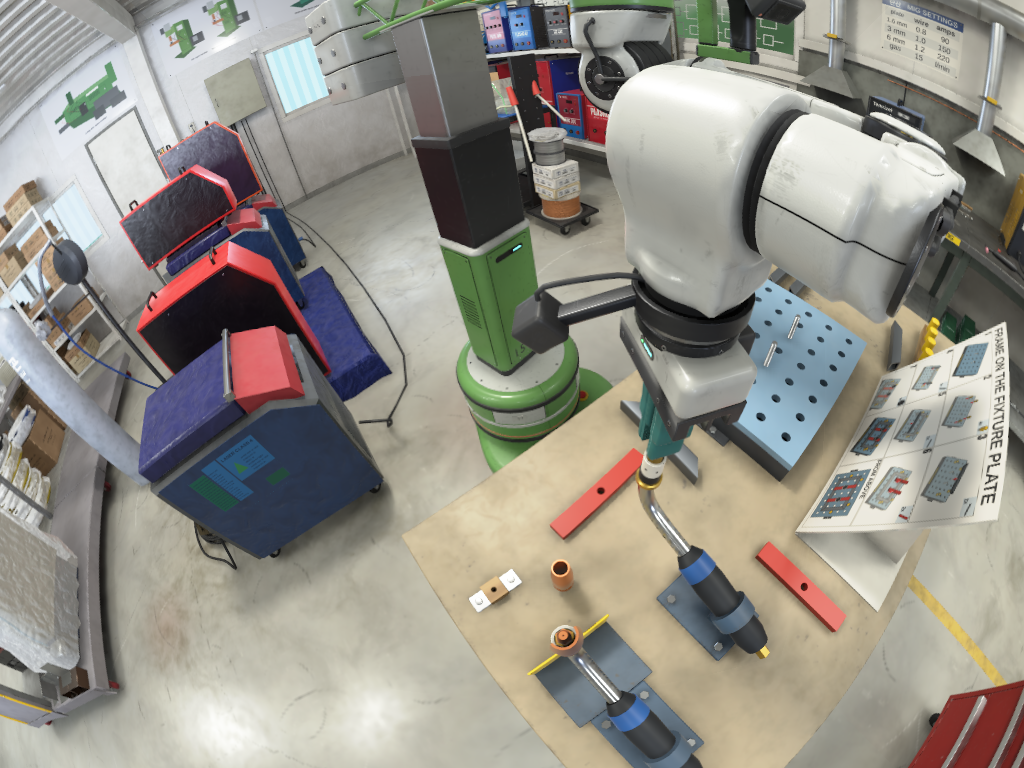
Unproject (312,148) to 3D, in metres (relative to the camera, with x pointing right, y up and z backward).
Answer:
(-2.641, 3.117, -4.183)

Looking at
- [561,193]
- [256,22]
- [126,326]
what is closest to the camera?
[561,193]

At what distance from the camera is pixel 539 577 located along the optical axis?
474 millimetres

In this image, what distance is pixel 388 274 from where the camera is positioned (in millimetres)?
2693

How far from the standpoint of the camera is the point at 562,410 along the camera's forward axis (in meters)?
1.234

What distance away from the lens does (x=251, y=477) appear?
1.087 metres

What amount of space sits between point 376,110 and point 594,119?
344.6cm

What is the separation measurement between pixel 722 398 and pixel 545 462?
1.343ft

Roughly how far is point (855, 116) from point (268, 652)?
6.799 ft

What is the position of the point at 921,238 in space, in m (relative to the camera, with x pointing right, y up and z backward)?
(0.117, 0.042, -0.065)

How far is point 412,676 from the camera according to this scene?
1.067m

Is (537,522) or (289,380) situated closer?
(537,522)

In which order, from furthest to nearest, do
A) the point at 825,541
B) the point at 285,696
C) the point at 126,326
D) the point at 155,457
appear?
1. the point at 126,326
2. the point at 285,696
3. the point at 155,457
4. the point at 825,541

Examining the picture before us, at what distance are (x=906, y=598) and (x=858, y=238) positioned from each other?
5.945 ft

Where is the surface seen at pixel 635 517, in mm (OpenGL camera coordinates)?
(168, -182, -505)

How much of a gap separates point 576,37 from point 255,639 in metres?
2.043

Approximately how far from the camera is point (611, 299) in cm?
20.2

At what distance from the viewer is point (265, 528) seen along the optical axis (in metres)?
1.237

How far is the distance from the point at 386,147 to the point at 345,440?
514.7 cm

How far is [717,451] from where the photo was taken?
54.3 centimetres

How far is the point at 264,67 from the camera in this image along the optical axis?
3.101 meters

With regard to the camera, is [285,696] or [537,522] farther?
[285,696]

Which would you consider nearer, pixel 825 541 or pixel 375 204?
pixel 825 541
